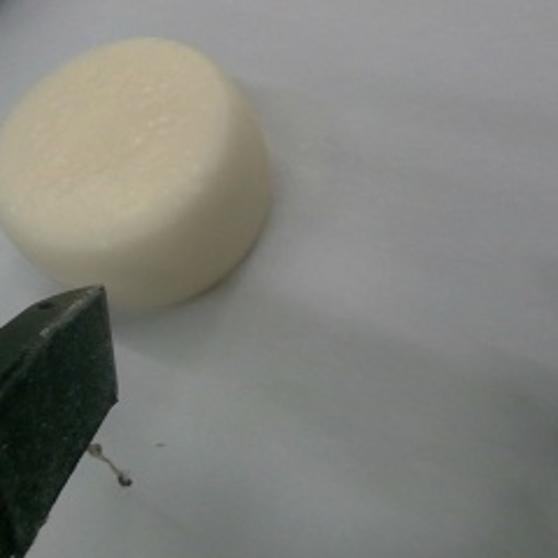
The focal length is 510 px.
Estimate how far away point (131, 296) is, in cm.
11.9
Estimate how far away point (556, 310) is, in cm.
11.5
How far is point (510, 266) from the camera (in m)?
0.121
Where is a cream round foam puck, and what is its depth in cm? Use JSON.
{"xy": [131, 170], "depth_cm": 11.0}
